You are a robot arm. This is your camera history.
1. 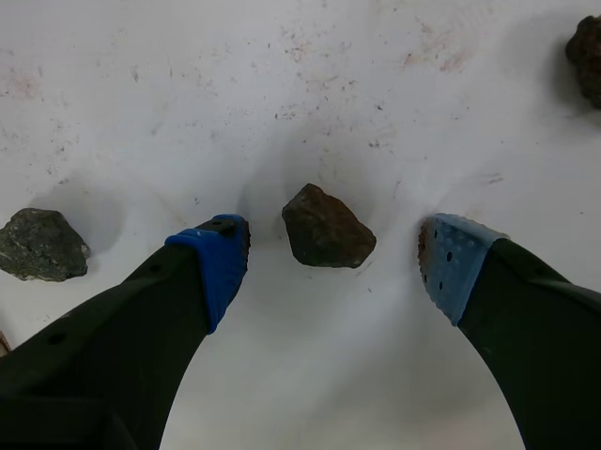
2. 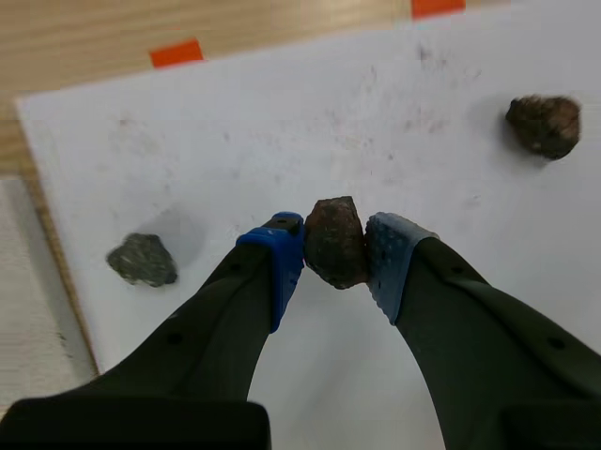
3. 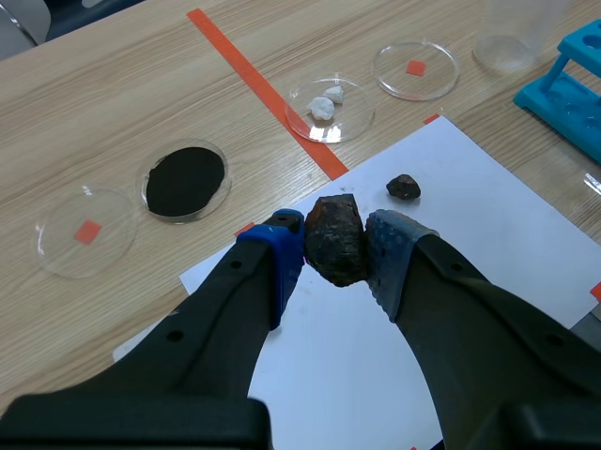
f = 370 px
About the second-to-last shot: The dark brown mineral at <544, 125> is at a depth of 0.130 m.
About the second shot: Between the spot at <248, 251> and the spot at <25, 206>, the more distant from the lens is the spot at <25, 206>.
